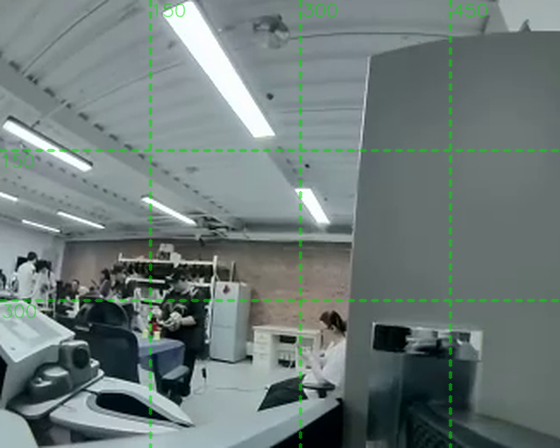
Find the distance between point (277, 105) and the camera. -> 2.37 m
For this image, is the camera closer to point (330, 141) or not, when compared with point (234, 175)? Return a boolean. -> true
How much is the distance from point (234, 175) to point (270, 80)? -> 1.87 m
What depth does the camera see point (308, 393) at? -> 1.73 m
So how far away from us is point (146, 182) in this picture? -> 4.36 m
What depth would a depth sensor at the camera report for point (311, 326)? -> 4.70 m
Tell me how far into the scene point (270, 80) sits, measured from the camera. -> 2.10 m
